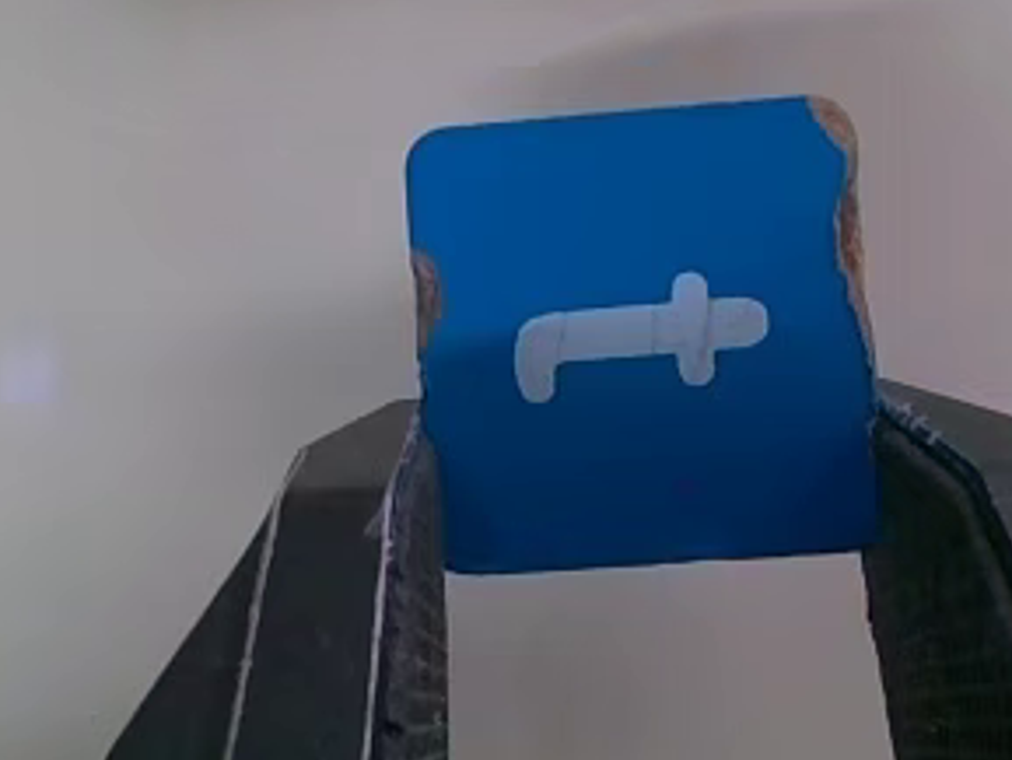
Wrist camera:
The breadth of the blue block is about 2.9 cm.
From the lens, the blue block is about 9.2 cm away.
